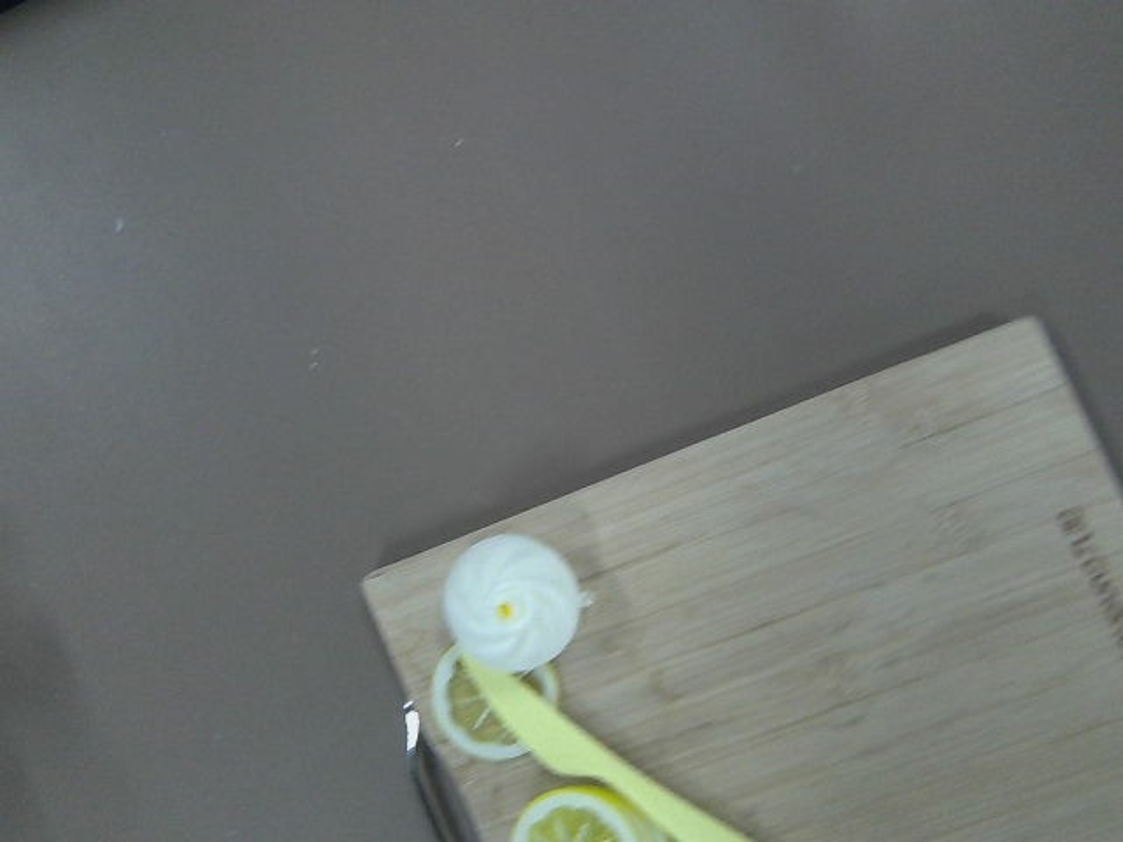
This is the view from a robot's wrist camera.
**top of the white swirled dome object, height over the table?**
5.5 cm

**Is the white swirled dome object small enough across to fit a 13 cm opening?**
yes

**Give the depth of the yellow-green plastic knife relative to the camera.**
36.5 cm

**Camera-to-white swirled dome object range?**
33.8 cm

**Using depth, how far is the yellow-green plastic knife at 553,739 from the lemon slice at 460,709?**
4.5 cm

